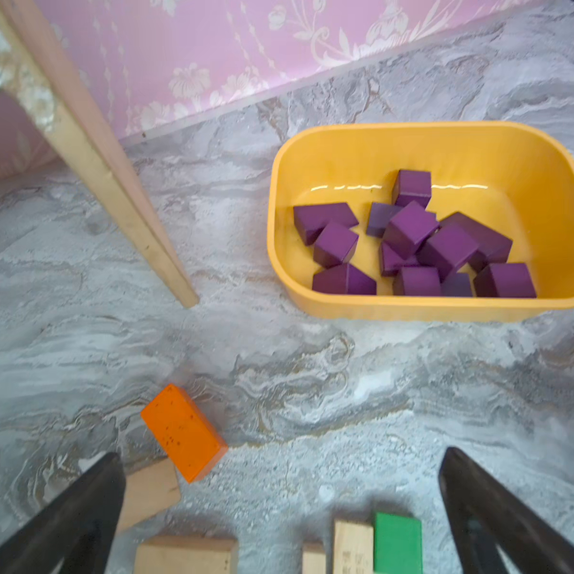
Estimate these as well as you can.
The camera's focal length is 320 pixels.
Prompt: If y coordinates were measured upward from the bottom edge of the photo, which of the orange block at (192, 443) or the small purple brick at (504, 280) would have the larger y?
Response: the small purple brick

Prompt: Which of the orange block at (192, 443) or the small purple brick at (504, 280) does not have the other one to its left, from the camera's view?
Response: the orange block

